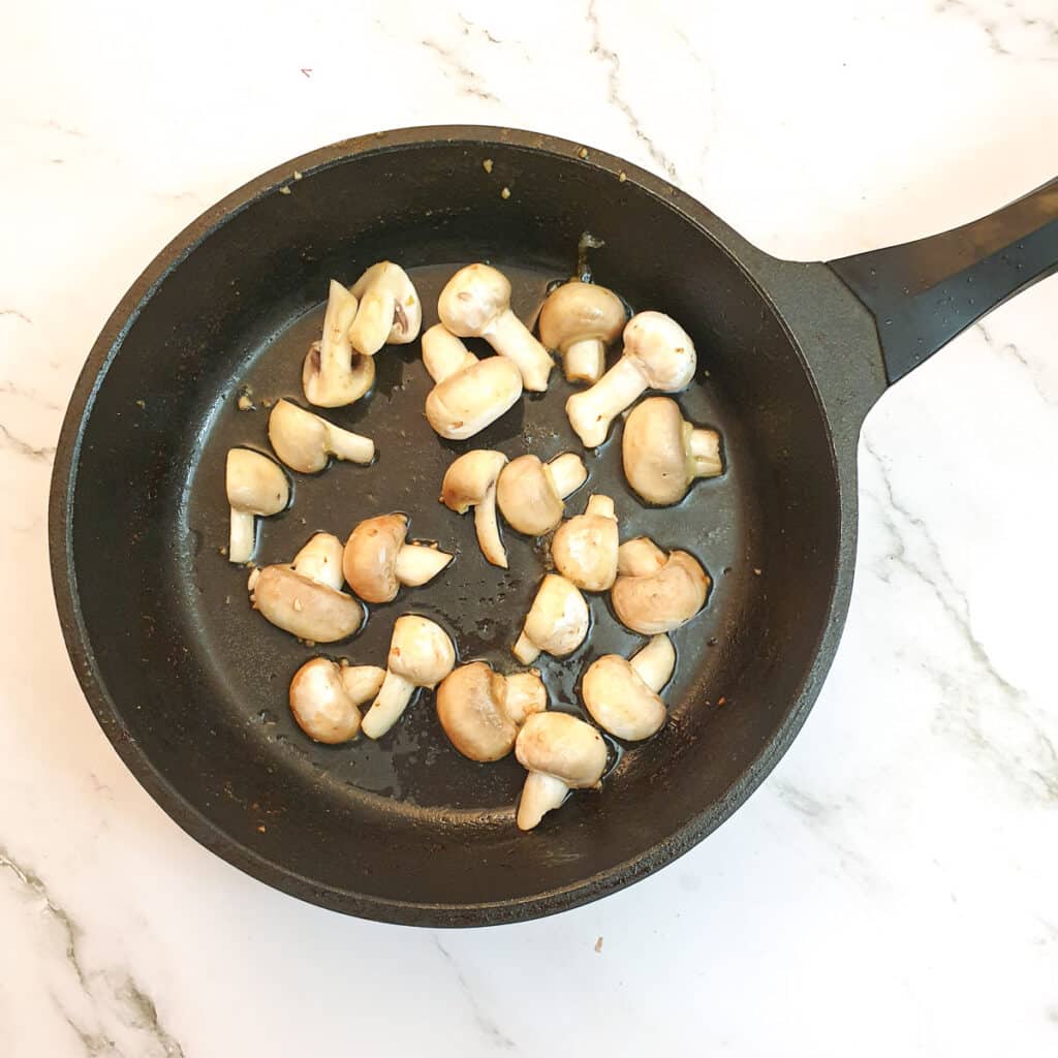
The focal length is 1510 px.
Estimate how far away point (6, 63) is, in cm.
56.1
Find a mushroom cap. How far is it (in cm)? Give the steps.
Pixel: (562, 749)
Edges: (520, 732), (605, 768)
Apparent span = sqrt((605 - 520)**2 + (768 - 732)**2) = 92 px
Physical span ~ 3.2 cm
Depth = focal length * physical span / apparent span = 1510 * 3.2 / 92 = 52.5 cm
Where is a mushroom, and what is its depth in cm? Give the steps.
Pixel: (634, 375)
Edges: (576, 432), (682, 328)
Apparent span = sqrt((682 - 576)**2 + (432 - 328)**2) = 148 px
Physical span ~ 5.3 cm
Depth = focal length * physical span / apparent span = 1510 * 5.3 / 148 = 54.1 cm
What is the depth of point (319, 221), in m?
0.53
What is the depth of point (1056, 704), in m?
0.54
